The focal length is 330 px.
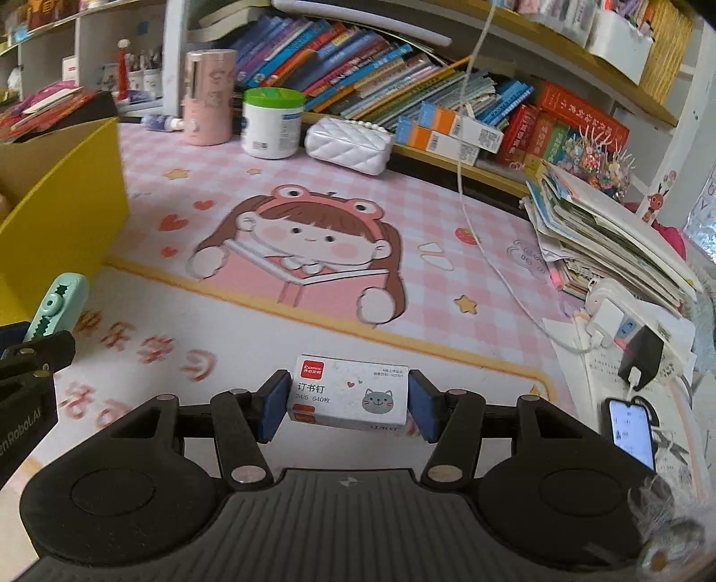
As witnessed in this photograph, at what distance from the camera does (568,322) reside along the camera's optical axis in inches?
13.49

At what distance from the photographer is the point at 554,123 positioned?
0.52 meters

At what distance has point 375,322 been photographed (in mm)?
285

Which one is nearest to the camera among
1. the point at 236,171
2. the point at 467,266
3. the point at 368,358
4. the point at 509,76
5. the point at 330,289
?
the point at 368,358

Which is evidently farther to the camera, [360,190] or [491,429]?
[360,190]

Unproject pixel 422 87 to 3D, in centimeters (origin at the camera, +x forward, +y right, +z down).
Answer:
(50.0, 13.5, -37.6)

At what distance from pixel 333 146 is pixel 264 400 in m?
0.44

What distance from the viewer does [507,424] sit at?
0.08 meters

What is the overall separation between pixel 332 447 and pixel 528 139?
0.66 metres

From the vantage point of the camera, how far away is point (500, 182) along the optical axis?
51.8cm

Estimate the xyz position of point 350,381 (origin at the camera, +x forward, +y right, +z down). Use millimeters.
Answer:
(141, 1, 36)

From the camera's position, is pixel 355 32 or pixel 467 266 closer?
pixel 467 266

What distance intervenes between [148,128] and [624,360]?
848 mm

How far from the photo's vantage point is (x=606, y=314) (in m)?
0.31

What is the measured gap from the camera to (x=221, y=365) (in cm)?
22.5

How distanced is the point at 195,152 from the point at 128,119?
1.082 ft

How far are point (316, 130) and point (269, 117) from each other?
0.242 ft

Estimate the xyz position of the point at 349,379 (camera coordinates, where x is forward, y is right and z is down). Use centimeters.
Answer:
(14.1, 0.1, 3.5)

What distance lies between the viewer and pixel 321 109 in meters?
0.57

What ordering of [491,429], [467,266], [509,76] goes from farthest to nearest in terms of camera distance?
[509,76], [467,266], [491,429]

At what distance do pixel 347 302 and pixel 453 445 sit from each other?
0.757 feet

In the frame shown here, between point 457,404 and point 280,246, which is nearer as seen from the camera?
point 457,404

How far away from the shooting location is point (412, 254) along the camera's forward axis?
0.37m
